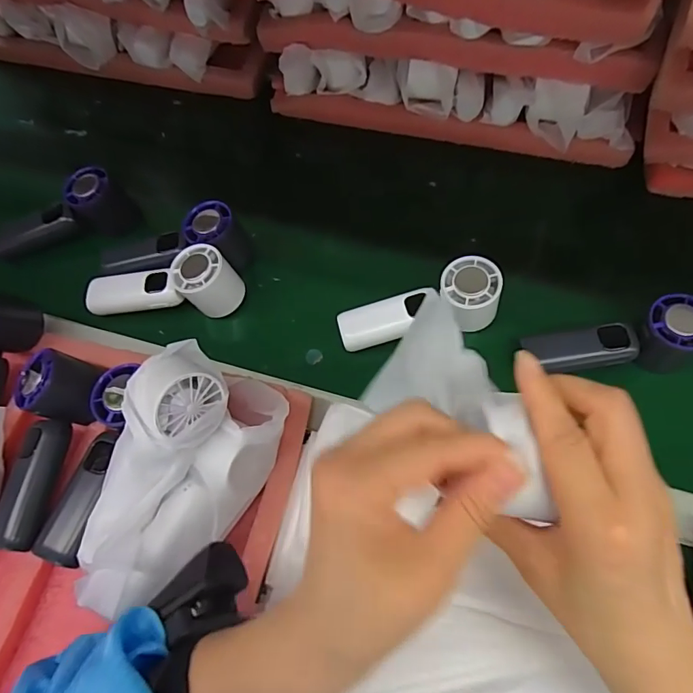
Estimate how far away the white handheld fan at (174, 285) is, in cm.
47.0
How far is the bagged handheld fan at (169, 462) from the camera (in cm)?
33.1
